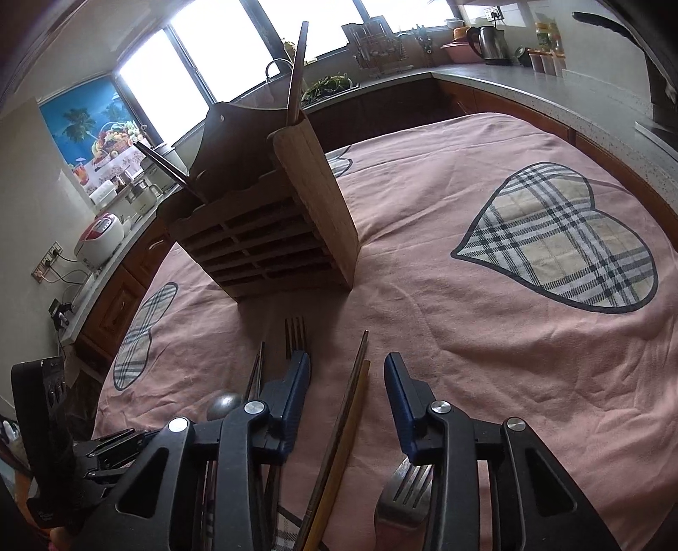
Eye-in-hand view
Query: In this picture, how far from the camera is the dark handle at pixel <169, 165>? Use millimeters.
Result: 200 mm
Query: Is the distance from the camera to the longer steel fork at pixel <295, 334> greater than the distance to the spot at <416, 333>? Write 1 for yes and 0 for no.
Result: 1
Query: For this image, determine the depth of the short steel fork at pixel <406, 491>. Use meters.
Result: 0.102 m
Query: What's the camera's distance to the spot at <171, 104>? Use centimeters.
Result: 142.8 cm
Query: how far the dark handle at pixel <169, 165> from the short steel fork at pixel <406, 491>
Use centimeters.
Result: 32.8 cm
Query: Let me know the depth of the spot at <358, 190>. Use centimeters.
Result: 32.8 cm
